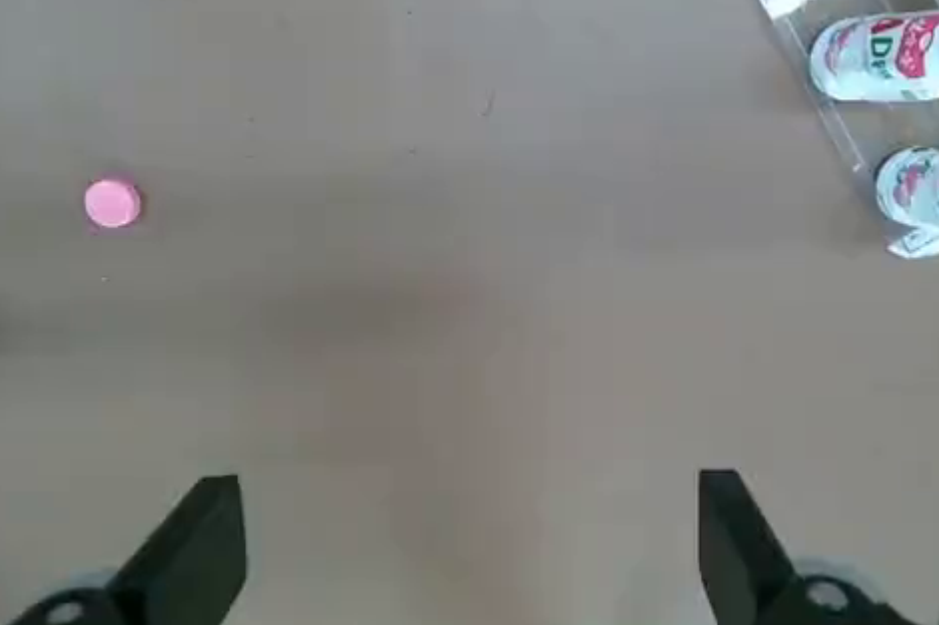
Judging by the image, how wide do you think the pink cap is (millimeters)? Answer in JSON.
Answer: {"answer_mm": 46}
